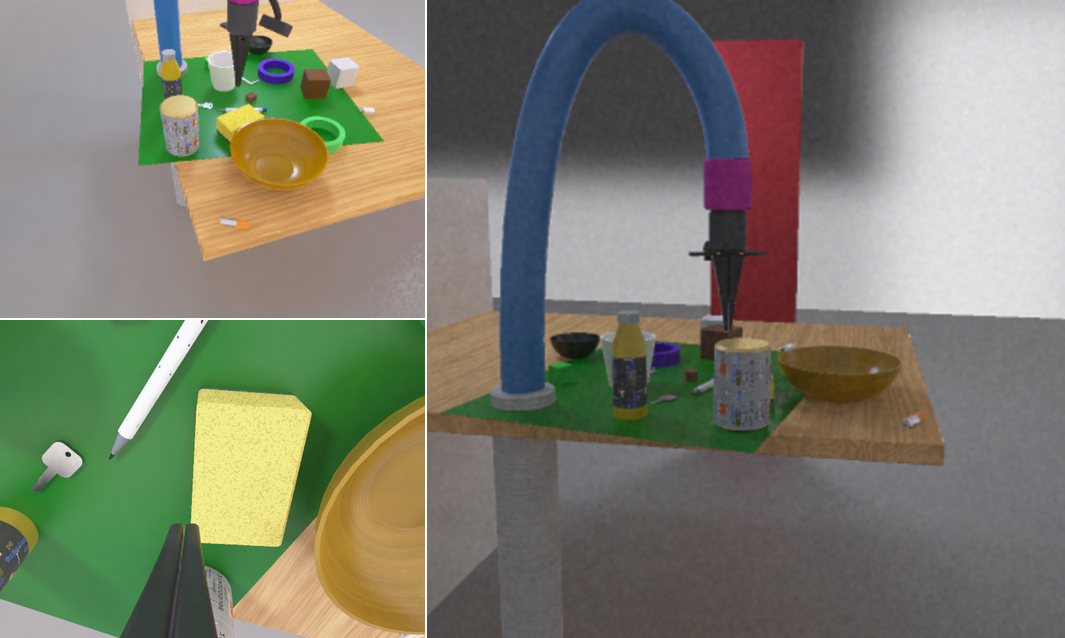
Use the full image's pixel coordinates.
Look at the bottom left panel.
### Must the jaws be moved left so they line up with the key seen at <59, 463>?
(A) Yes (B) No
A

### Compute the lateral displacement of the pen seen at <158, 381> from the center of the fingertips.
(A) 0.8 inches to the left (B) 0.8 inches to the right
A

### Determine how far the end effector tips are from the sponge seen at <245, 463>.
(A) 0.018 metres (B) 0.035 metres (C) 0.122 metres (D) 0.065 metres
D

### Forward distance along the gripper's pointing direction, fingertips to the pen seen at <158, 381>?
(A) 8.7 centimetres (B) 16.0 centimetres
A

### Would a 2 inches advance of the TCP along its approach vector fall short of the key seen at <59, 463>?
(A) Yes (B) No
A

